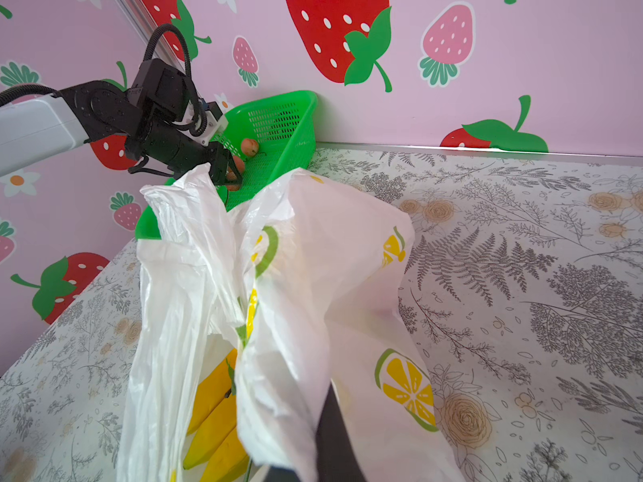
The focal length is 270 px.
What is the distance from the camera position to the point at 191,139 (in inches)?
17.65

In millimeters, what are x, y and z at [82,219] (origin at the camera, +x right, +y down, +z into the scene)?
(-552, -47, 606)

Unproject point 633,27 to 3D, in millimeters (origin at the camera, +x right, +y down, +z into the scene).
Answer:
(318, -204, 279)

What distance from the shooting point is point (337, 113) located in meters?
0.546

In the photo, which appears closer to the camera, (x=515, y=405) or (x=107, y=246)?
(x=515, y=405)

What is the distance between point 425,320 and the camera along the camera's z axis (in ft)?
1.011

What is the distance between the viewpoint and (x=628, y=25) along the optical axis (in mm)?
279

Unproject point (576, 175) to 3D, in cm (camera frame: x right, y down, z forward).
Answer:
(32.2, -7.8, 34.8)

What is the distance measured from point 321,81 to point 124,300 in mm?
547

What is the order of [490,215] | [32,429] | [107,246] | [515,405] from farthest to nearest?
1. [107,246]
2. [32,429]
3. [490,215]
4. [515,405]

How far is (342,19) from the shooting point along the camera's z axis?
0.413 m

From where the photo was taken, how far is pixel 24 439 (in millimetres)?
403

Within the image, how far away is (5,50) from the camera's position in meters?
0.468

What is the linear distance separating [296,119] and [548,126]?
1.433 feet

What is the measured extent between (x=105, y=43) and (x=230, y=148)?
0.335 metres

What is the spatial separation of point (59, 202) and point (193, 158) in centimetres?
37.9

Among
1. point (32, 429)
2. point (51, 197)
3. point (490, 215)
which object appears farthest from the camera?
point (51, 197)

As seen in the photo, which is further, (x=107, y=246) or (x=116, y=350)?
(x=107, y=246)

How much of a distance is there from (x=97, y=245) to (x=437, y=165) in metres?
0.768

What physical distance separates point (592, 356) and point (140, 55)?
0.933 m

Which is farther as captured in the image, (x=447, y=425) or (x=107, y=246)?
(x=107, y=246)

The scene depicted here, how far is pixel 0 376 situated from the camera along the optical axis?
0.552 metres

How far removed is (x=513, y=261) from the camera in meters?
0.313
